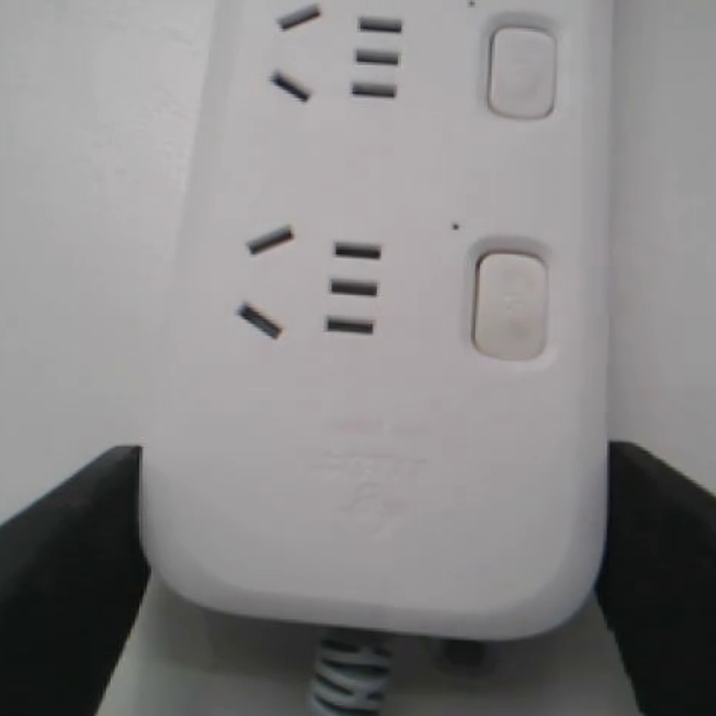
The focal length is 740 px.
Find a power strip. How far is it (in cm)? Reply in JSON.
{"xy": [377, 442], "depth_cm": 11.0}
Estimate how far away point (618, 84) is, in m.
0.160
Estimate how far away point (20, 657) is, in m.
0.065
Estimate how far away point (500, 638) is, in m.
0.106
